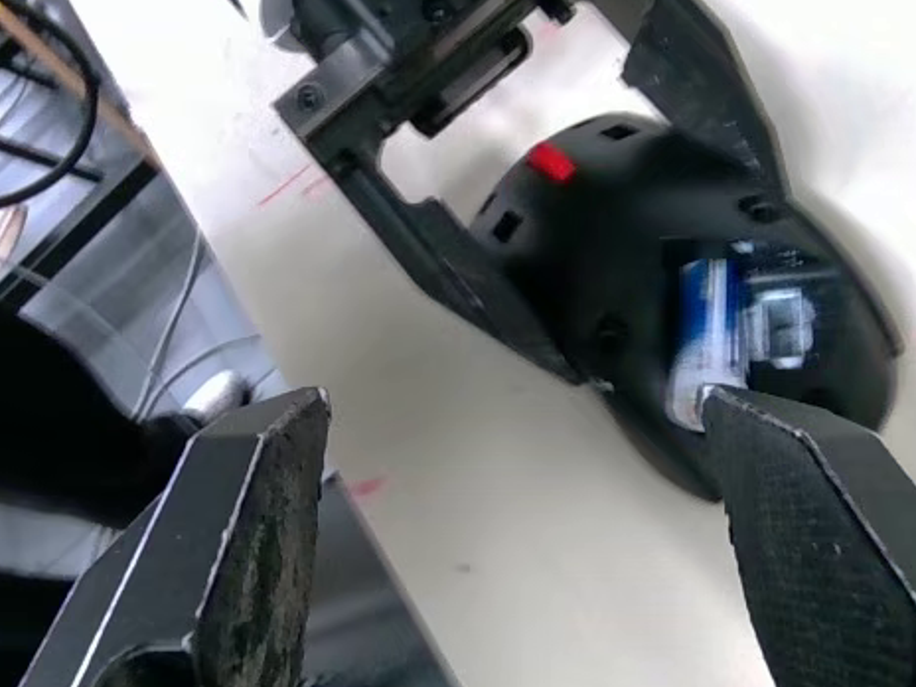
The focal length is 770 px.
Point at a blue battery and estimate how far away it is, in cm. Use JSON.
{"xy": [707, 360], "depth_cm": 15.4}
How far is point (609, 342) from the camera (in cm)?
16.4
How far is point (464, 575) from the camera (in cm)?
17.9
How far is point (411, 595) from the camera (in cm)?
18.3
